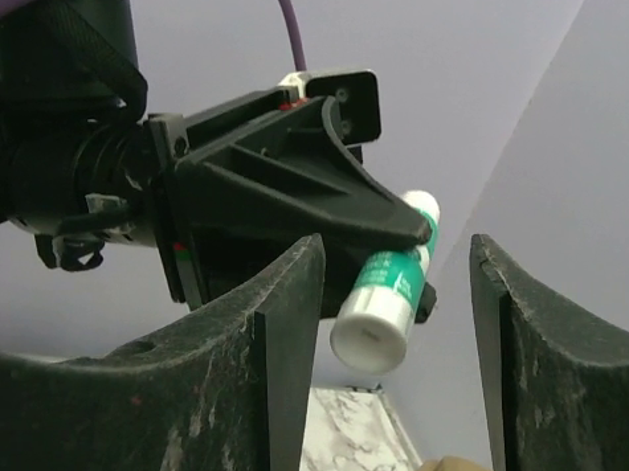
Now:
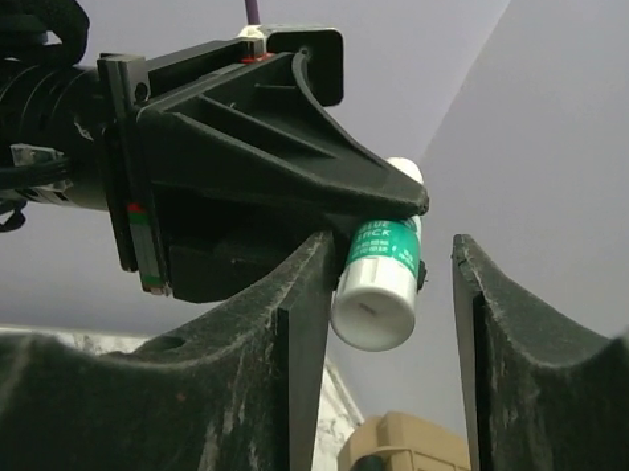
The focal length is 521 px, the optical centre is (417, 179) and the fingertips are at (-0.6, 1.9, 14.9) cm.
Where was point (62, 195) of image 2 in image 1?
[129, 236]
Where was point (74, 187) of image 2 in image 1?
[138, 229]
